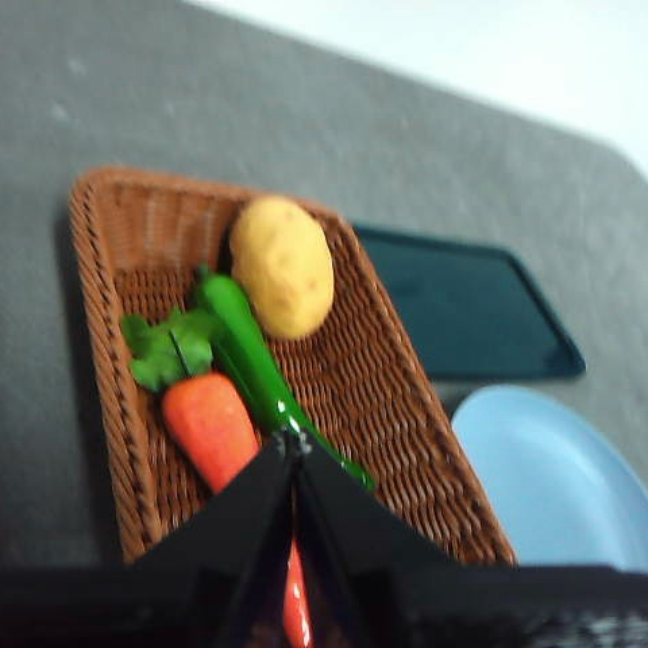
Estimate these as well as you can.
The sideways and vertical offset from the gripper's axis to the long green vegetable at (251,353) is 2.4cm left and 6.6cm down.
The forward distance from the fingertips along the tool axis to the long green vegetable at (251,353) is 20.8cm.
